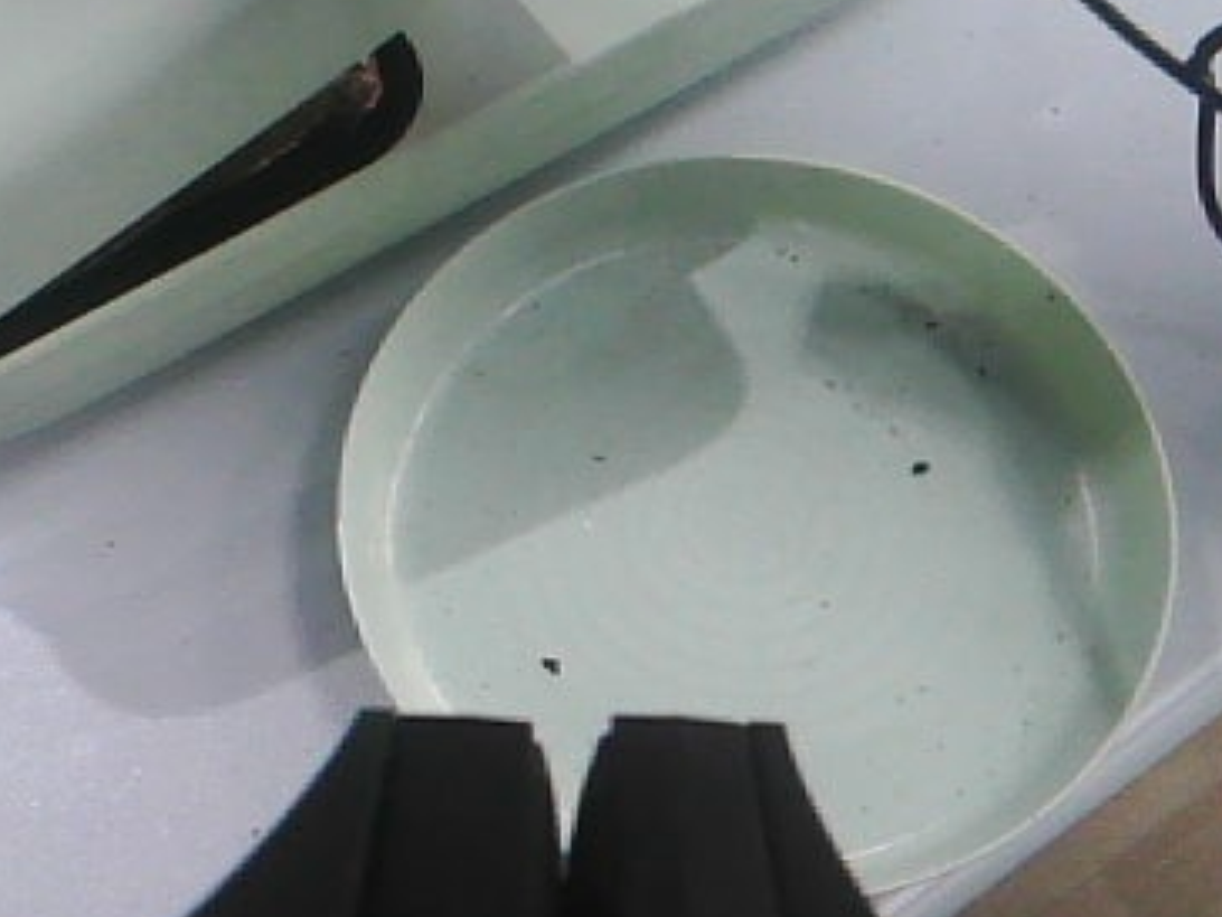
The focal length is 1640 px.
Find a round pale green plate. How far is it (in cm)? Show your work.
Pixel: (740, 438)
Edges: (363, 388), (1164, 617)
Apparent span = √((1164 − 363)² + (617 − 388)²) = 833 px
True span ≈ 18.3 cm
Depth = focal length × true span / apparent span = 1640 × 18.3 / 833 = 36.0 cm
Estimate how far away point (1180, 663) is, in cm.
36.6
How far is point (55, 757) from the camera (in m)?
0.360
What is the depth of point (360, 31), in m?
0.320
